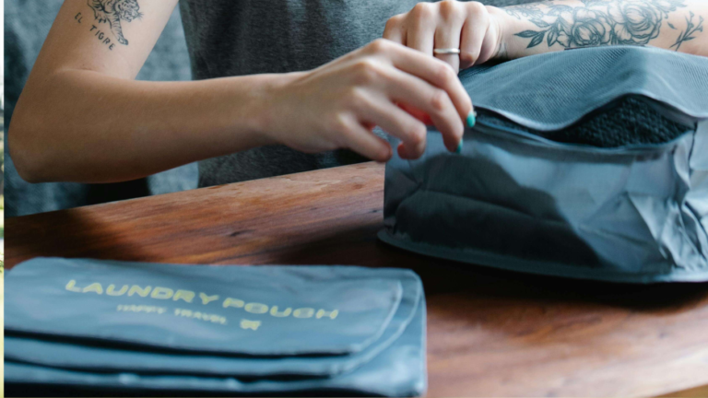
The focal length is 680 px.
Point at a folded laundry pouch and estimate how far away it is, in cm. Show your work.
Pixel: (211, 361)
Edges: (8, 357), (403, 332)
Size in the image = sqrt((403 - 8)^2 + (357 - 332)^2) = 396 px
Physical size ≈ 24.0 cm
Depth = focal length * physical size / size in the image = 680 * 24.0 / 396 = 41.2 cm
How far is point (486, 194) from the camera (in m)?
0.543
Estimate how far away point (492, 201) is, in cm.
54.1
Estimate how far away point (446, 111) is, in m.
0.520
